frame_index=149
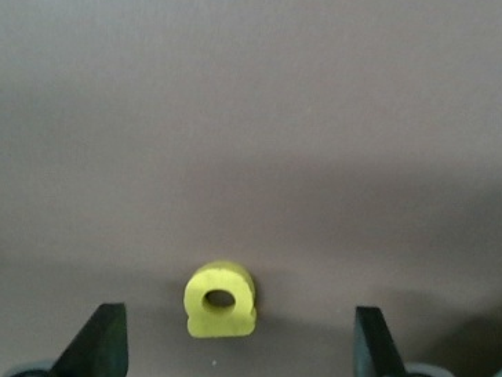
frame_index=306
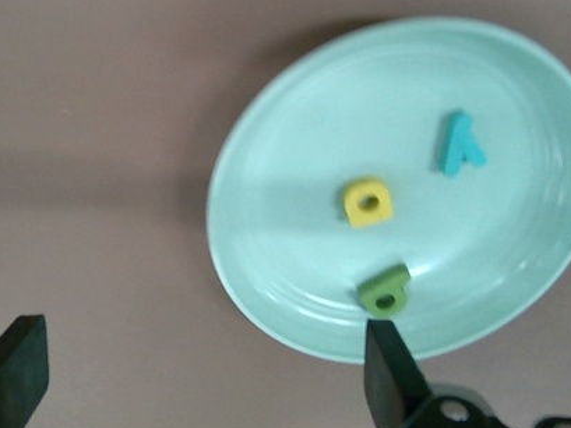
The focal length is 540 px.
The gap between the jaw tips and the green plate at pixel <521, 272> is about 215 millimetres.
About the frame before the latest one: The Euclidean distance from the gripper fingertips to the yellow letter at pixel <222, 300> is 31 millimetres.
